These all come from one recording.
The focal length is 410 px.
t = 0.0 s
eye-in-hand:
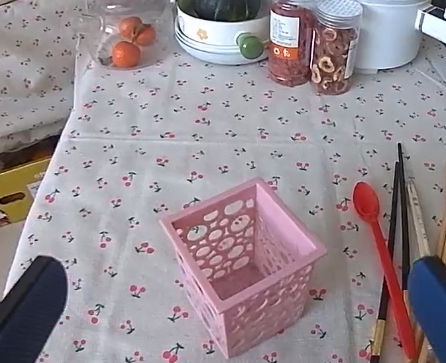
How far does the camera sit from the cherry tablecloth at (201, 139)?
It's 46 centimetres away.
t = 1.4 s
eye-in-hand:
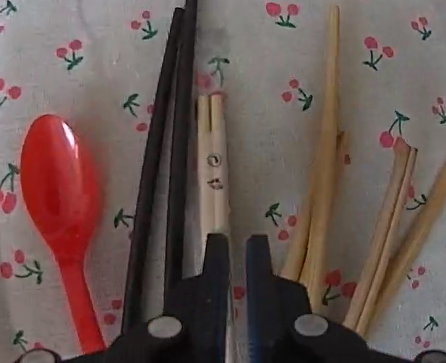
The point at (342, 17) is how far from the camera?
Its depth is about 15 centimetres.
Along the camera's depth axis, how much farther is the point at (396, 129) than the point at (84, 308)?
Close to 3 centimetres.
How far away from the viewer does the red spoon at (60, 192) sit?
That's 13 centimetres.
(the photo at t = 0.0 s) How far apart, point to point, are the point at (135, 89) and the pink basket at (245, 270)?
approx 31 centimetres
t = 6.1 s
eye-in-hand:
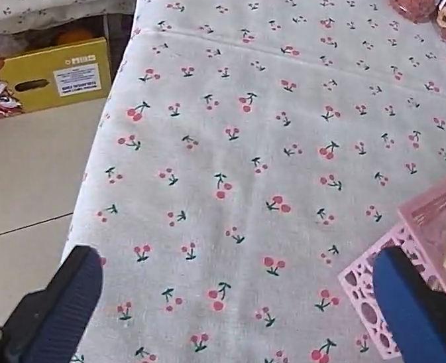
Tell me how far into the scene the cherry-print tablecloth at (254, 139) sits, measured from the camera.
Estimated at 30 centimetres.
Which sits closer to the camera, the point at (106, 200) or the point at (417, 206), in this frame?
I'd say the point at (417, 206).
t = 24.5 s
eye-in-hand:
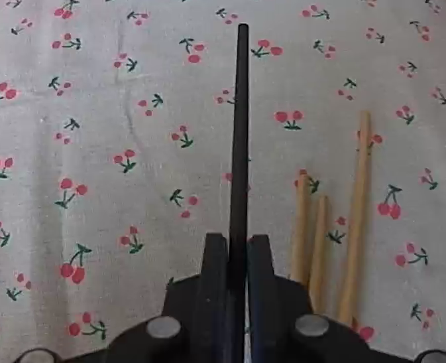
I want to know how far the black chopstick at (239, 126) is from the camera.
Maybe 14 centimetres.
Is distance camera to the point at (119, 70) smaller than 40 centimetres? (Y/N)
Y
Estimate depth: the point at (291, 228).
Looks like 18 centimetres.
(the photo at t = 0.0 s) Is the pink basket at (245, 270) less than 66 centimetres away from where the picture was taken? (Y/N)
Y
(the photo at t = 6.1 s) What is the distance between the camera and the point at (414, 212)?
Estimated at 18 centimetres.
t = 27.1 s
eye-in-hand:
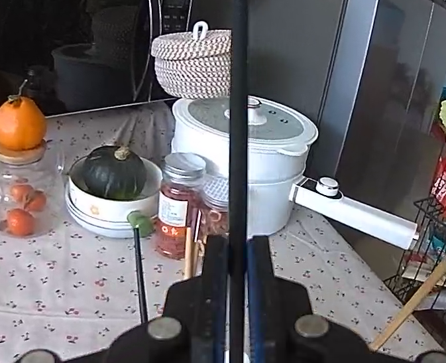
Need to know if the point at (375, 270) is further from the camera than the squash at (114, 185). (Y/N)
Y
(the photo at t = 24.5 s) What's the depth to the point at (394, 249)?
Estimated at 18 centimetres.
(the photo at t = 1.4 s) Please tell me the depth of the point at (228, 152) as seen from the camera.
I'd estimate 14 centimetres.
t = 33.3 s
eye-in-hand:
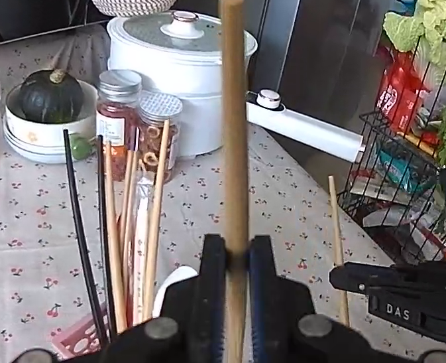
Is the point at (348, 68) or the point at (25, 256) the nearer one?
Closer: the point at (25, 256)
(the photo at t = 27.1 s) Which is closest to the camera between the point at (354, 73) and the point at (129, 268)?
The point at (129, 268) is in front.
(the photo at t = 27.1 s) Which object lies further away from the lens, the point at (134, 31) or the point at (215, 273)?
The point at (134, 31), it's more distant.
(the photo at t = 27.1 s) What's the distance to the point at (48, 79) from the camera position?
Its depth is about 63 centimetres.
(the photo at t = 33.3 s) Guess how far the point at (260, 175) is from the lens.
Depth: 64 centimetres.
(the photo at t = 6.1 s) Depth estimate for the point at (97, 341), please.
Estimated at 22 centimetres.
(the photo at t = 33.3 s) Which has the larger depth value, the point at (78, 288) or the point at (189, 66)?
The point at (189, 66), I'd say.
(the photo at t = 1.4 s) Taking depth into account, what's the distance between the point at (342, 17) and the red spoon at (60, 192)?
The distance is about 13 centimetres.
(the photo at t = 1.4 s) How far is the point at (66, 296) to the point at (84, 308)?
approx 1 centimetre
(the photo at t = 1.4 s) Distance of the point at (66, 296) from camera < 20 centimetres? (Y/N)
Y
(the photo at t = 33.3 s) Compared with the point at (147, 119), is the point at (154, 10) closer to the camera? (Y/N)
N
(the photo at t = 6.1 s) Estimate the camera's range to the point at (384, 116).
Roughly 33 centimetres.
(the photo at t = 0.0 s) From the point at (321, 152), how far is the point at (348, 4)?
It comes to 19 centimetres.
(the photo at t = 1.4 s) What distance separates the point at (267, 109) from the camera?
The camera is 15 centimetres from the point at (267, 109).
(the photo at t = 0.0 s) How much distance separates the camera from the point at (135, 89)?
The depth is 53 centimetres.
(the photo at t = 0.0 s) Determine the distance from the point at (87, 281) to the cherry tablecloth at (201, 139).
About 21 centimetres, straight-line.
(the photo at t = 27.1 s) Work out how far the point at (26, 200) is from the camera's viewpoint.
About 58 centimetres from the camera.
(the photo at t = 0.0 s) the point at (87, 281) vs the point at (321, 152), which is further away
The point at (321, 152) is deeper.
